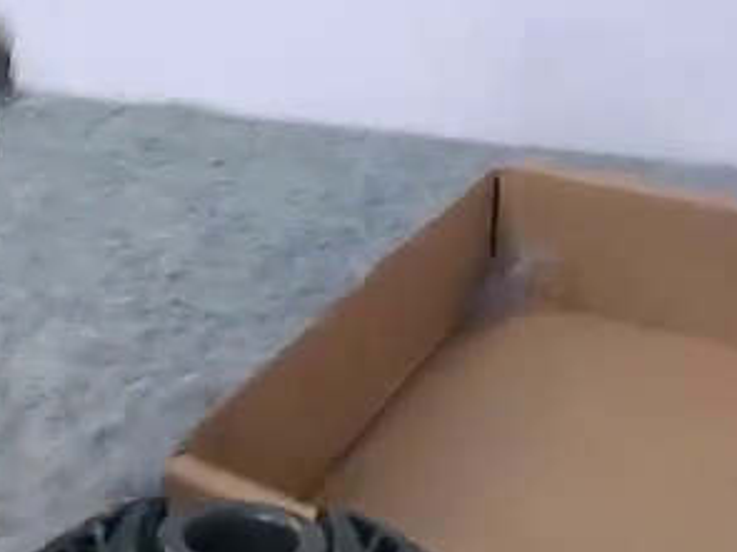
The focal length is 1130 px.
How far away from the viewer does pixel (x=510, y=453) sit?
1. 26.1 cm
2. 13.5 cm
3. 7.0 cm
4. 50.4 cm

1. 26.1 cm

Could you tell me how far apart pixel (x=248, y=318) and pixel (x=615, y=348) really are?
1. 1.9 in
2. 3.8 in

2. 3.8 in

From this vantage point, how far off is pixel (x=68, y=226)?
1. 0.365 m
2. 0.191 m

1. 0.365 m

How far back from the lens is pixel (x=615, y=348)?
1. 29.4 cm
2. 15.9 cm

1. 29.4 cm

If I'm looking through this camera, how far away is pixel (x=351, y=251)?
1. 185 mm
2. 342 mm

2. 342 mm

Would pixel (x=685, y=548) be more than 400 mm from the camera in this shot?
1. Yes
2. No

2. No

